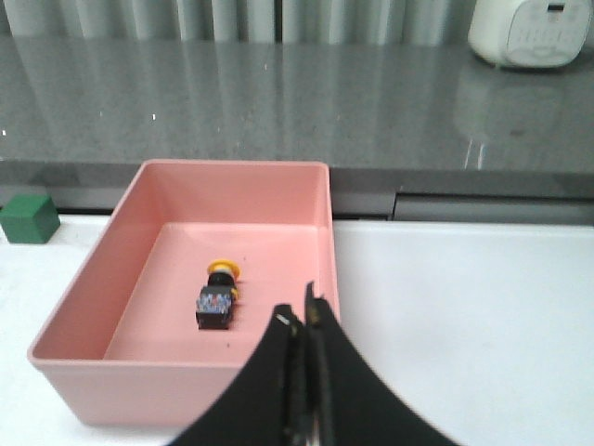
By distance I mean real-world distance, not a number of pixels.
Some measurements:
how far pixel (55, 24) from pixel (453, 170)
Around 105.6 cm
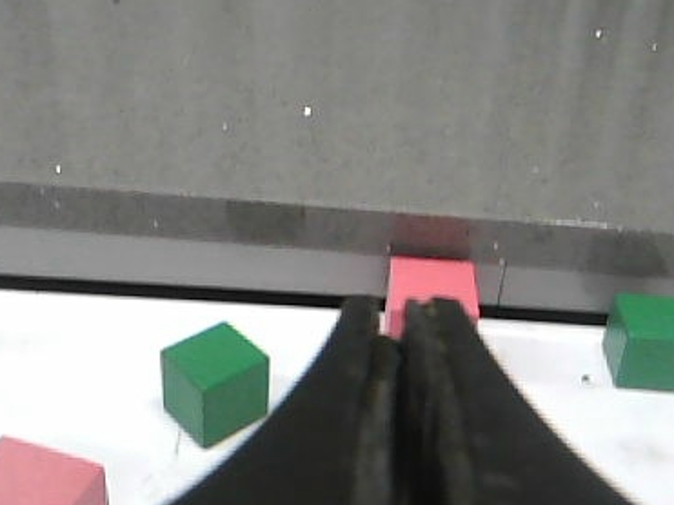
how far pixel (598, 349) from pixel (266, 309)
Around 24.9 cm
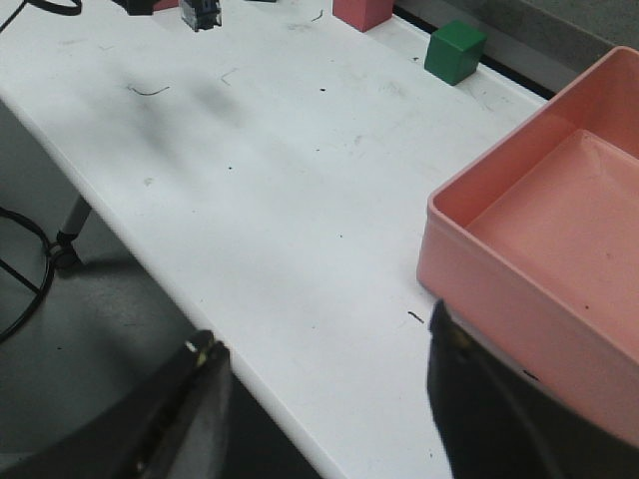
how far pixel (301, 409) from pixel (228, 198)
Around 21.6 cm
